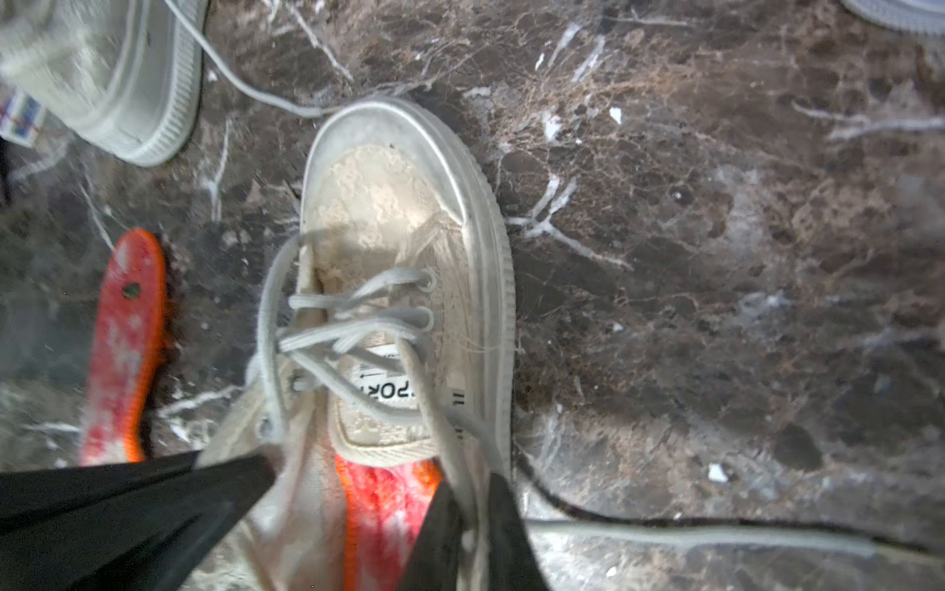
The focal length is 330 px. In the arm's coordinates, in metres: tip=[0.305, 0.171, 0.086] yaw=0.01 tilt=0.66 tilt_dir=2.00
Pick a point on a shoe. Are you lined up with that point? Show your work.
Shoe: pixel (103, 58)
Spot straight below the gripper: (513, 433)
Gap right in the picture ≈ -0.242 m
Gap up in the picture ≈ 0.203 m
Picture right, in the arm's axes = (cos(yaw), sin(yaw)) = (cos(0.01), sin(0.01)) = (1.000, 0.010)
Picture up, in the arm's axes = (-sin(yaw), cos(yaw)) = (-0.010, 1.000)
Move = gap right · picture right + gap up · picture up = -0.242 · (1.000, 0.010) + 0.203 · (-0.010, 1.000) = (-0.244, 0.201) m
New position = tip + move = (0.305, 0.171) + (-0.244, 0.201) = (0.061, 0.372) m
Distance to move = √((-0.244)² + 0.201²) = 0.316 m
Lined up (within 0.02 m)? 0.316 ≥ 0.02, so no
